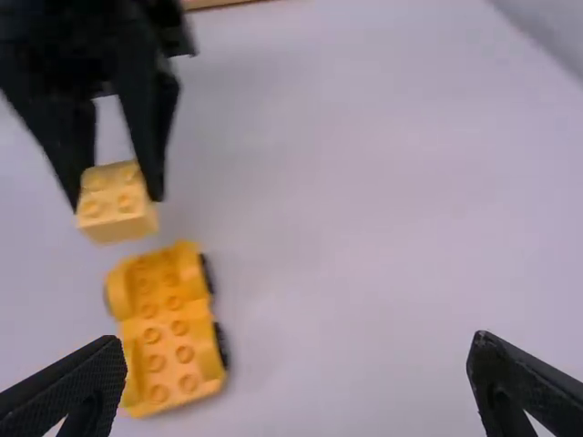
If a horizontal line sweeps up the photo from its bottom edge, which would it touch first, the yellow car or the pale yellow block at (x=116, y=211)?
The yellow car.
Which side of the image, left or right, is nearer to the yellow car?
Left.
